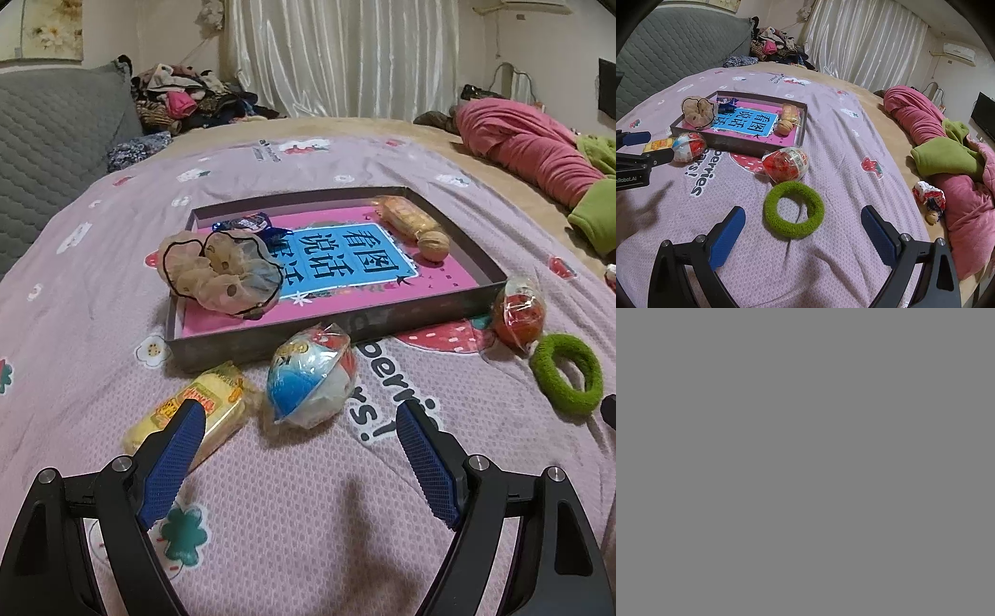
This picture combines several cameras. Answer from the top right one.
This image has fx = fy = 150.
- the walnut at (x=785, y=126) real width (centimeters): 3.2
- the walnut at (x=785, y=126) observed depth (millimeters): 297
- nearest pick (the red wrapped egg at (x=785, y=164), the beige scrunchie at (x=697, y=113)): red wrapped egg
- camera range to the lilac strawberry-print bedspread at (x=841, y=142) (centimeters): 34.4
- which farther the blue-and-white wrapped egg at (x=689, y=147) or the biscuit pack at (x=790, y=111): biscuit pack
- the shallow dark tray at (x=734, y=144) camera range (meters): 0.240
